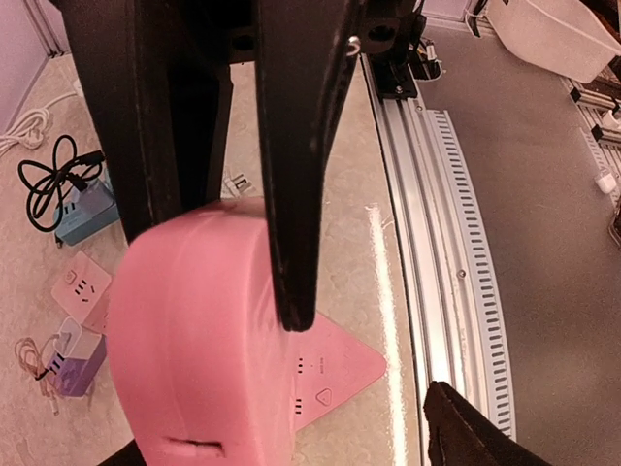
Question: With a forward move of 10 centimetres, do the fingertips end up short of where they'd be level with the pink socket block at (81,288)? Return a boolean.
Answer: true

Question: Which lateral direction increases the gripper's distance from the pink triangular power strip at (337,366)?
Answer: left

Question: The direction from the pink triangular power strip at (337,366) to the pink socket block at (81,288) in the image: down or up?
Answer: up

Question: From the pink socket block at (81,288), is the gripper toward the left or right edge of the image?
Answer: right

